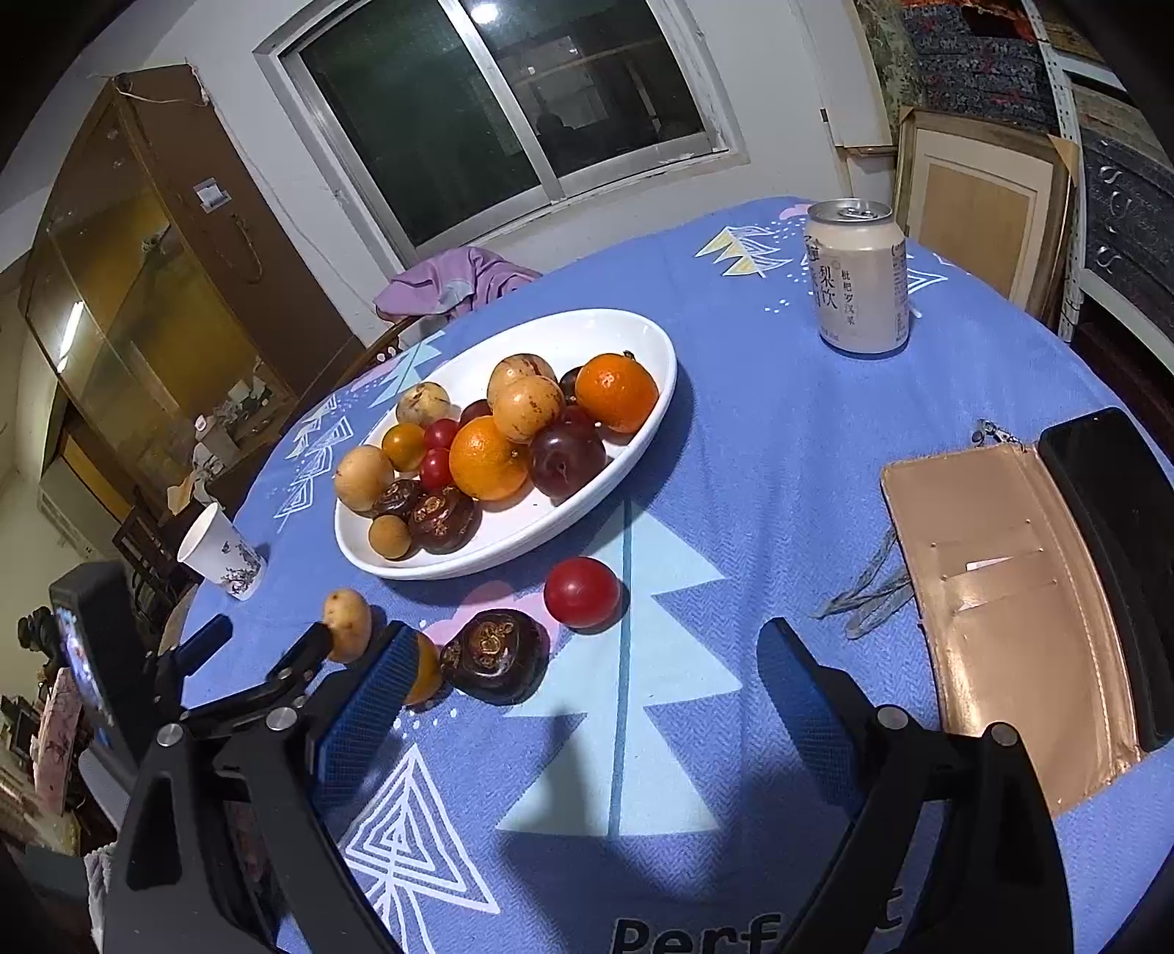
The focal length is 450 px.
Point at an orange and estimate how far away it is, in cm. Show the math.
Location: (617, 392)
Edges: (596, 418), (637, 361)
Span in the image = √((637 - 596)² + (418 - 361)²) = 70 px
True span ≈ 3.8 cm
Distance from the camera = focal length × true span / span in the image = 450 × 3.8 / 70 = 24.4 cm
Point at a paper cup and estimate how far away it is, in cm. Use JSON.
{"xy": [213, 548], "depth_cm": 31.0}
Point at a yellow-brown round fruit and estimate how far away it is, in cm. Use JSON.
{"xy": [365, 472], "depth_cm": 28.1}
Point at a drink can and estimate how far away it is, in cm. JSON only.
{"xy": [853, 240], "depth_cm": 18.4}
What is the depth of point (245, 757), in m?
0.053
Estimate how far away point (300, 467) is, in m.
0.496
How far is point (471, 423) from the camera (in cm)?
24.5
